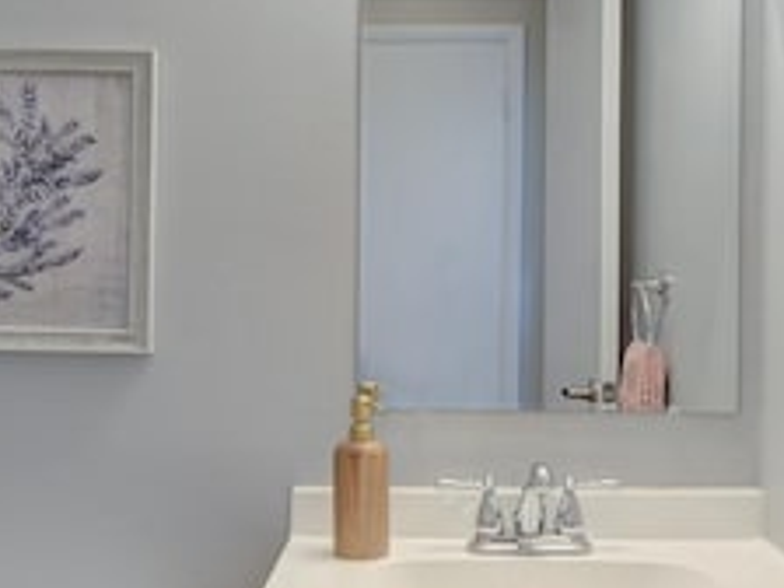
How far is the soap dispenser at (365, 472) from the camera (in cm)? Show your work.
Edges: (361, 382), (360, 562)
Actual size ≈ 25.4 cm
Size in the image = √((361 - 360)² + (562 - 382)²) = 180 px
Focal length ≈ 1220 px
Depth = focal length · actual size / size in the image = 1220 · 25.4 / 180 = 172.2 cm
